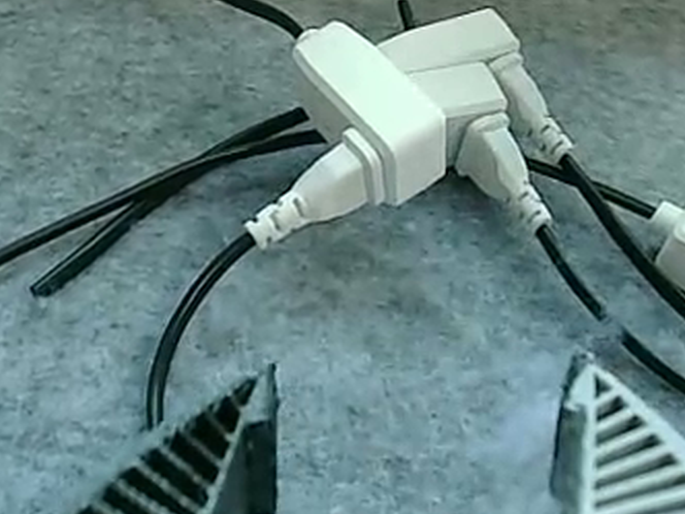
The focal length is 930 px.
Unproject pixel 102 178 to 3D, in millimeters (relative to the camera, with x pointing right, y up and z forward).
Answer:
(-70, 23, 271)

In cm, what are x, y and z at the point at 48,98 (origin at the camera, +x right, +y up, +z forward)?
(-9.3, 5.0, 29.2)

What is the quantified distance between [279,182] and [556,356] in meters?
0.10

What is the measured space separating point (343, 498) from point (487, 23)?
0.545 ft

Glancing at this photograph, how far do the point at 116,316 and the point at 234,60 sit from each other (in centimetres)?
12.2

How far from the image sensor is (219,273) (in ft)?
0.80

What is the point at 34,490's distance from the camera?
20.0 centimetres

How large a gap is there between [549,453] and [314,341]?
65mm

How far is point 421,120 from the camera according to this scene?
25.3 cm

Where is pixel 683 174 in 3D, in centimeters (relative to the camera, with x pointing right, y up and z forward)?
(11.7, 2.8, 32.1)

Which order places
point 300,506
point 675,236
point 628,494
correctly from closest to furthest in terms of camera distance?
1. point 628,494
2. point 300,506
3. point 675,236

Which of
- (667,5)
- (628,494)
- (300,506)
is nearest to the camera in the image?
(628,494)

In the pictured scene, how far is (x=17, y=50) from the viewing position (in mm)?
306

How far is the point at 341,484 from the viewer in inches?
8.46

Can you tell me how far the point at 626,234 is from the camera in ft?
0.91

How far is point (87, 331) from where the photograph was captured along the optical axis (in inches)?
9.14

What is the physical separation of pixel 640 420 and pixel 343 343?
0.443ft

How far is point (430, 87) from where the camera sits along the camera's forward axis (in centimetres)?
28.4

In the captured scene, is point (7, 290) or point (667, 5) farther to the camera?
point (667, 5)

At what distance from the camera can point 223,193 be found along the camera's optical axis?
0.28 metres

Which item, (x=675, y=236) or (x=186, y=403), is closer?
(x=186, y=403)

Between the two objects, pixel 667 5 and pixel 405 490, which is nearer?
pixel 405 490

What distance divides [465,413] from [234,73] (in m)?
0.15
